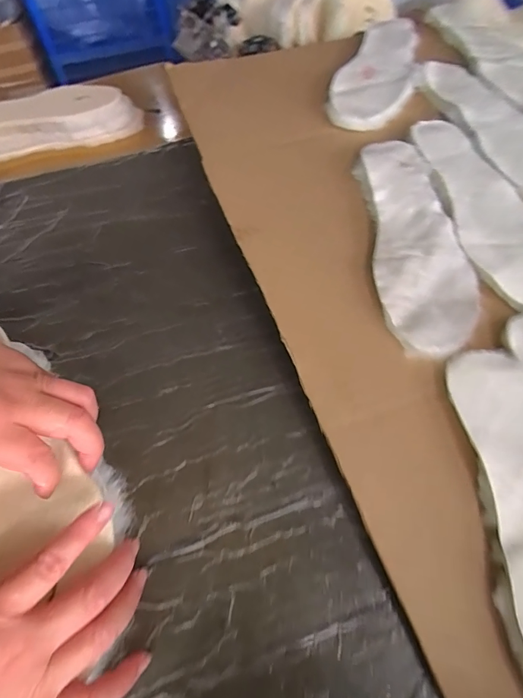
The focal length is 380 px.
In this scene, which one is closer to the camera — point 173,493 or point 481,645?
point 481,645

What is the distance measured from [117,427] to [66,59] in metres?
2.506

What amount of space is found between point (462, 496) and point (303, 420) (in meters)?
0.132

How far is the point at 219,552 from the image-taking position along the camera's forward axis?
0.276m

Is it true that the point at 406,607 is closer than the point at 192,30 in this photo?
Yes

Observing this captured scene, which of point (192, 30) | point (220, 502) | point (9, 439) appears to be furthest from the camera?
point (192, 30)

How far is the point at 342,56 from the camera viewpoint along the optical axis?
22.30 inches

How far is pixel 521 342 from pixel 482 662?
23.5cm

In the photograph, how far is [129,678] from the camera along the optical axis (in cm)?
22.5

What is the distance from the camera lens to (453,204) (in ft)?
1.333

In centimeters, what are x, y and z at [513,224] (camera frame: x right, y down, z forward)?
(25.8, -12.7, 38.6)

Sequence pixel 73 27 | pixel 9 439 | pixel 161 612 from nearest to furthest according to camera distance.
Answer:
pixel 9 439, pixel 161 612, pixel 73 27

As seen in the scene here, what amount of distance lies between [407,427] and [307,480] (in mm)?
92

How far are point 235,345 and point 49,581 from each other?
238 millimetres

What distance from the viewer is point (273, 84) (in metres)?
0.555

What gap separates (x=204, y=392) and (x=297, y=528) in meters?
0.143

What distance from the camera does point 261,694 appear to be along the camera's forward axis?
0.233 metres

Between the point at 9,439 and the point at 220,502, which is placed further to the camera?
the point at 220,502

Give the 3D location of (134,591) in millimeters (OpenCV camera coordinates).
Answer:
(-84, 159, 248)

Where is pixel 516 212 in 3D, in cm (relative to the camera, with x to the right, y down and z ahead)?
(26.9, -14.4, 39.9)

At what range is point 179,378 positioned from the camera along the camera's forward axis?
0.363 m

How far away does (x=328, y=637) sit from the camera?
0.247 meters

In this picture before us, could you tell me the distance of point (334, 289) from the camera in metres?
0.377
